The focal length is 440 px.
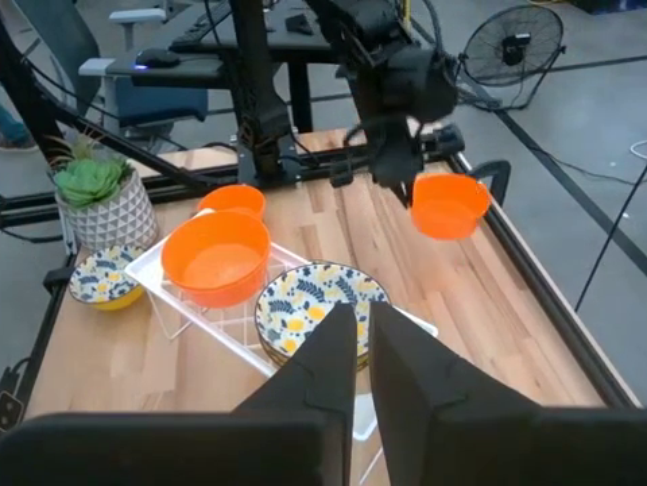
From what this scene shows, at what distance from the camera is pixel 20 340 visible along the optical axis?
1.64 meters

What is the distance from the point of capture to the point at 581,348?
566 millimetres

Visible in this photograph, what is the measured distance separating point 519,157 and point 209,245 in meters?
2.29

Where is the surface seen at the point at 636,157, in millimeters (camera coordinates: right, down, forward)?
(1679, -458, 2337)

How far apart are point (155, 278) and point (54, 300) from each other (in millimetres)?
305

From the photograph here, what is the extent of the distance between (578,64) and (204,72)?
3.15m

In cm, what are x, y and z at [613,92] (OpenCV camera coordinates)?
(189.9, -98.2, 285.3)

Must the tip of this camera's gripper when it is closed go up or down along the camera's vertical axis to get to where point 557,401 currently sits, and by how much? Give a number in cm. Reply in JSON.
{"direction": "down", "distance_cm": 17.4}

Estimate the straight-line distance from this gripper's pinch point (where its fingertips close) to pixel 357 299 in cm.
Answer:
31.4

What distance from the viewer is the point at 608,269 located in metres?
1.80

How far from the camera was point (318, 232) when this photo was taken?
2.544 feet

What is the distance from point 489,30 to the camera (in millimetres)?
2545

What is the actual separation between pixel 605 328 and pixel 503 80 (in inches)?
68.89

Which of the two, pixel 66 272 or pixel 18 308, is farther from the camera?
pixel 18 308

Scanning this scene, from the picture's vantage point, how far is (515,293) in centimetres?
65.3

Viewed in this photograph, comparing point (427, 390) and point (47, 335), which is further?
point (47, 335)

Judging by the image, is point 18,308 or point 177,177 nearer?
point 177,177

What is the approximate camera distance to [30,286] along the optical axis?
6.032 ft

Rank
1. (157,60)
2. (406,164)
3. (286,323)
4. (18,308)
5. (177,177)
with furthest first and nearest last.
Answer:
(18,308)
(157,60)
(177,177)
(406,164)
(286,323)

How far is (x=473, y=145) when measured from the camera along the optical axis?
251.6 cm

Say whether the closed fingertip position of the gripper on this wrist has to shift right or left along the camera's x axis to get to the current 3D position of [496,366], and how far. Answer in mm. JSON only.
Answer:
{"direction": "right", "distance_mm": 216}

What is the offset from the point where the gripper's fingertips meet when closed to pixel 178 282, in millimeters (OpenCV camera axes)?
(-159, 22, 339)

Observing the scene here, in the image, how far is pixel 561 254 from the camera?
1875 mm

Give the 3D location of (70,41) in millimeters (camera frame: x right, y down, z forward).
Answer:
(-886, -706, 1517)

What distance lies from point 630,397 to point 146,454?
2.055ft

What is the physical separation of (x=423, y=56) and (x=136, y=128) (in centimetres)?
165.0

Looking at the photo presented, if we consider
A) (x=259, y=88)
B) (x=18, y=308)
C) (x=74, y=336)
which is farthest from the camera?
(x=18, y=308)
